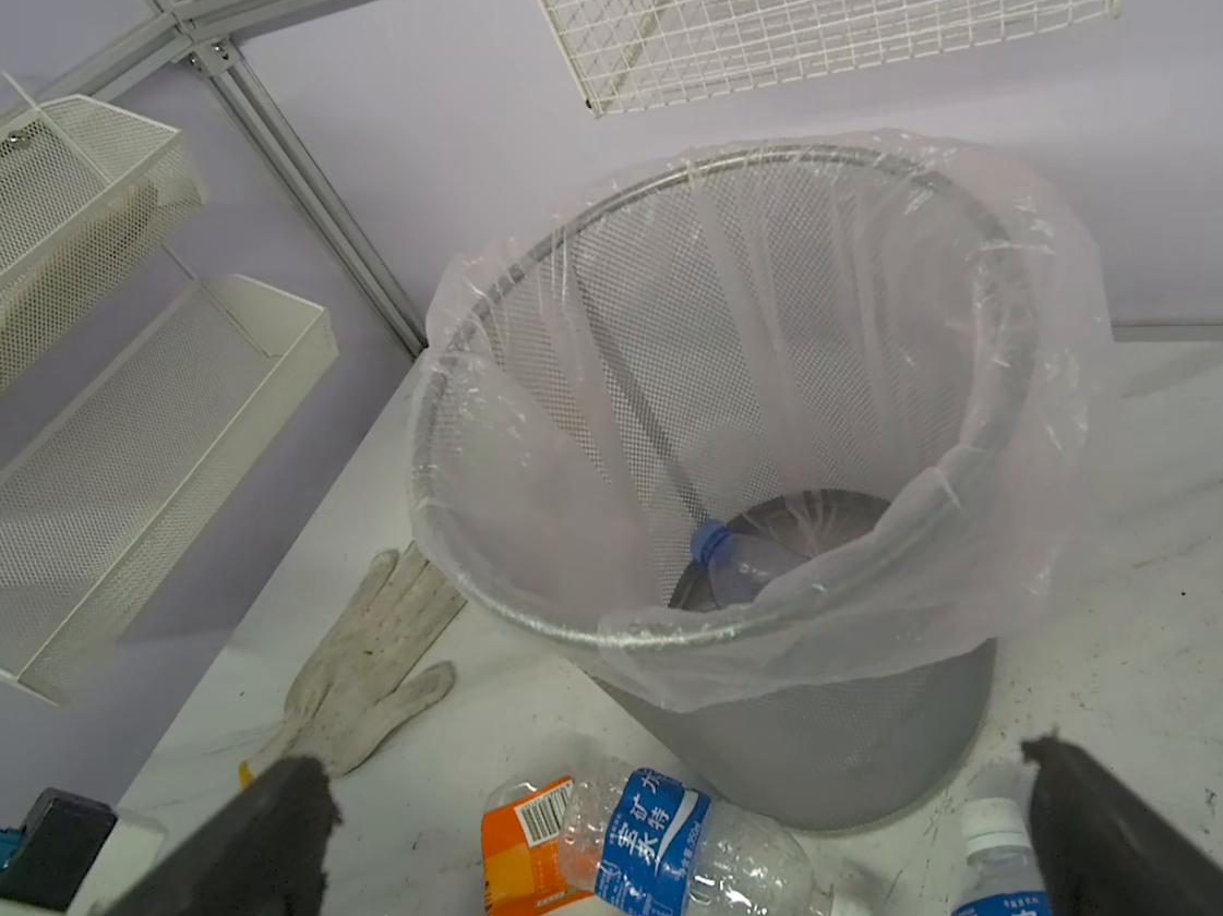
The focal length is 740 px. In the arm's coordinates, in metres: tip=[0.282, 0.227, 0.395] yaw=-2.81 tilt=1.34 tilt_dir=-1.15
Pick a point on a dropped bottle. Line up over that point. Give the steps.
Dropped bottle: pixel (698, 866)
Spot straight below the gripper: below the image
Offset right in the image: about -0.100 m
Offset up in the image: about 0.086 m
Image right, in the arm's axes = (cos(yaw), sin(yaw)) = (cos(-2.81), sin(-2.81)) = (-0.946, -0.326)
Image up, in the arm's axes = (-sin(yaw), cos(yaw)) = (0.326, -0.946)
Move = offset right * image right + offset up * image up = -0.100 * (-0.946, -0.326) + 0.086 * (0.326, -0.946) = (0.123, -0.049) m
Target = tip + move = (0.282, 0.227) + (0.123, -0.049) = (0.405, 0.178) m
Distance to move = sqrt(0.123^2 + (-0.049)^2) = 0.132 m
Already lined up (within 0.02 m)? 0.132 >= 0.02, so no
